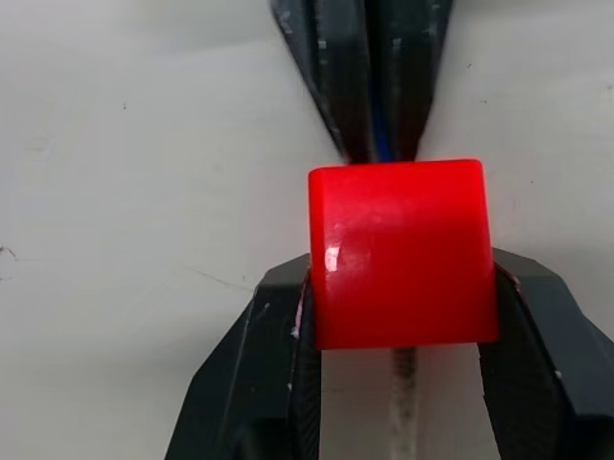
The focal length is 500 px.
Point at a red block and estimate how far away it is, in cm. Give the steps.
Pixel: (399, 231)
Opposite edges: (397, 164), (406, 345)
Span in pixels = √((406 - 397)² + (345 - 164)²) = 181 px
True span ≈ 2.9 cm
Depth = focal length · true span / span in pixels = 500 · 2.9 / 181 = 8.0 cm
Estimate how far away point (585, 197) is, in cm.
10.5
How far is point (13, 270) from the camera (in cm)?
10.7
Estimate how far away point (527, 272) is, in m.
0.08
